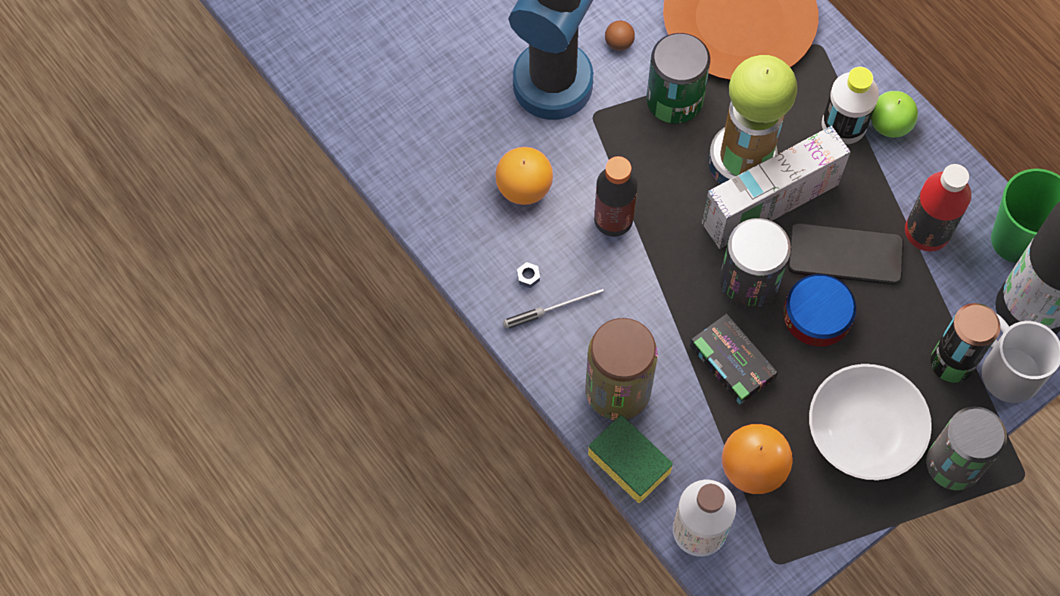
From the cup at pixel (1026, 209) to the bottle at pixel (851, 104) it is 0.26 m.
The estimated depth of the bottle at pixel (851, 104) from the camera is 2.06 m.
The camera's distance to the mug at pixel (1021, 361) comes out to 2.02 m.
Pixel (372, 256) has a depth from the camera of 2.80 m.
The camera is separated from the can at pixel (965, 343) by 1.90 m.
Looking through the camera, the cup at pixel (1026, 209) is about 2.07 m away.
